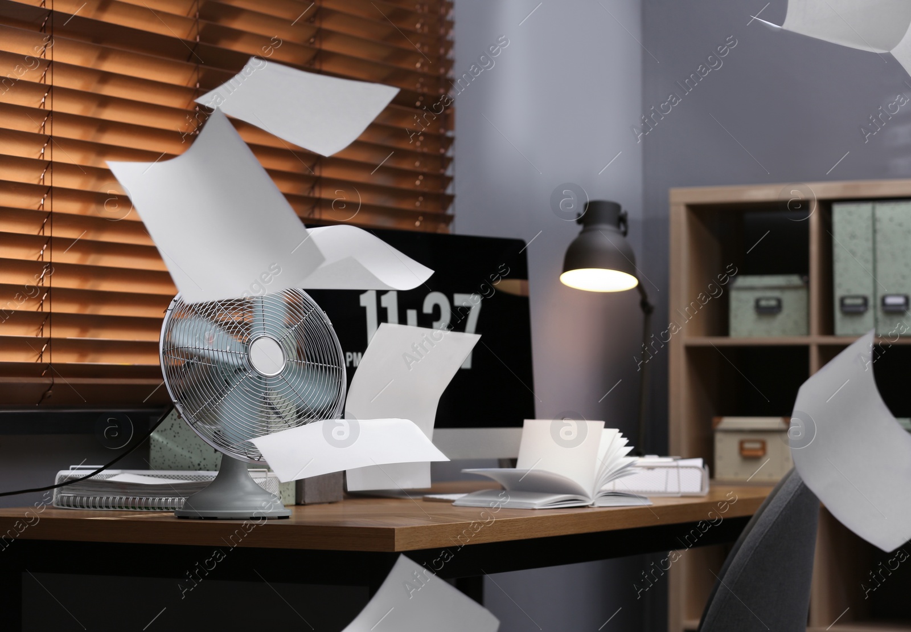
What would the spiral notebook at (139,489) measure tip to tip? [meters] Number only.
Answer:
0.35
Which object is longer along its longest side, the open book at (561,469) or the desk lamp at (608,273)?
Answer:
desk lamp
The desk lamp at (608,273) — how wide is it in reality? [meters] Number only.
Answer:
0.18
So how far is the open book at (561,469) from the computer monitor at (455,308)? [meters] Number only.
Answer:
0.66
